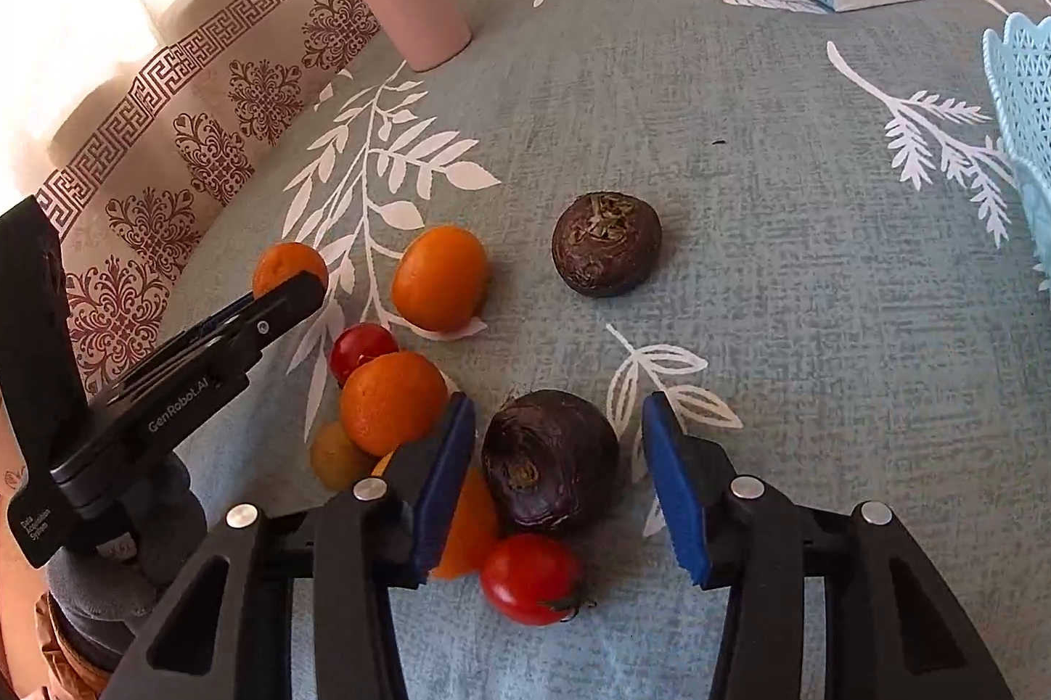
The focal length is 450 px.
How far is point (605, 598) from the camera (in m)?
0.101
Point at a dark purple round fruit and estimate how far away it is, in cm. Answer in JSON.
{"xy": [605, 241], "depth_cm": 14.4}
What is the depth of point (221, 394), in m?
0.112
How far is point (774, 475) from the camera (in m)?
0.104
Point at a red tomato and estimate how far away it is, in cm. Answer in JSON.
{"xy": [529, 578], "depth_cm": 9.4}
